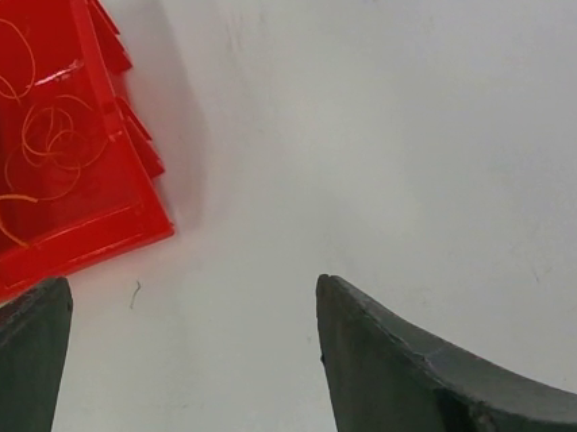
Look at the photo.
Let me know the depth of the point at (60, 78).
=> Approximately 40.5 centimeters
Quick check: how far is the point at (262, 196) from the point at (66, 151)?
=> Approximately 14.3 centimeters
How far from the point at (60, 78) is the point at (211, 124)?
=> Approximately 12.7 centimeters
What's the range from the camera to the point at (211, 124)?
=> Approximately 37.3 centimeters
